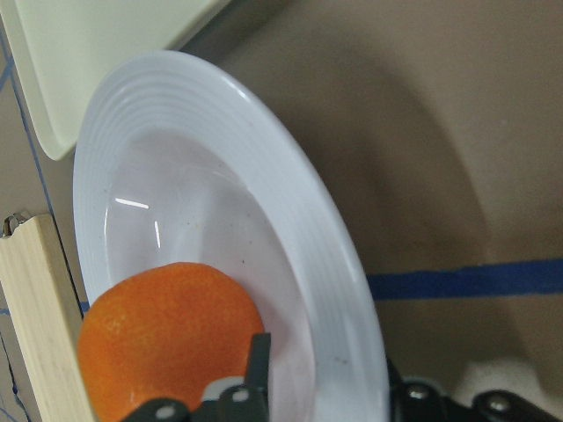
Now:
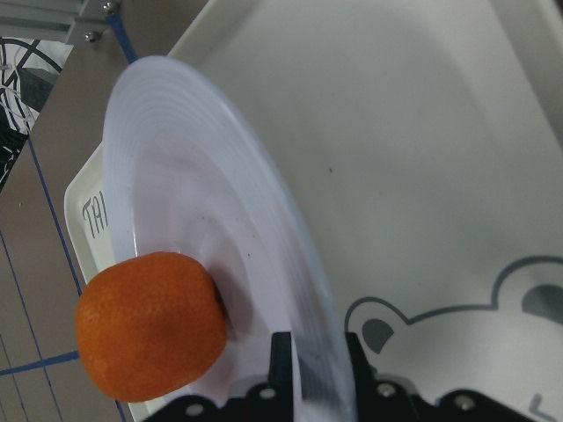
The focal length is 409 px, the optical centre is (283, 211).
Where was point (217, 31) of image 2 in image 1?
out of view
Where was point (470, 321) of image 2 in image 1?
out of view
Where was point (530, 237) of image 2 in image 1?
out of view
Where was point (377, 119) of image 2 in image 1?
out of view
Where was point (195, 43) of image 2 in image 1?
out of view
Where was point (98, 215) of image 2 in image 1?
out of view
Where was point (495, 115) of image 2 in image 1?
out of view
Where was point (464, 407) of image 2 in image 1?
on the gripper
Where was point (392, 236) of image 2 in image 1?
out of view
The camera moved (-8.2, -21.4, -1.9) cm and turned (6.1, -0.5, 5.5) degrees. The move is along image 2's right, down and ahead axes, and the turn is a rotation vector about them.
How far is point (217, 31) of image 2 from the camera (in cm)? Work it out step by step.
Same point in image 1: out of view, so can't triangulate
Depth by eye ≈ 20.1 cm
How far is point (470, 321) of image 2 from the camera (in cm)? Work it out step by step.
Same point in image 1: out of view, so can't triangulate
Depth by eye ≈ 15.3 cm
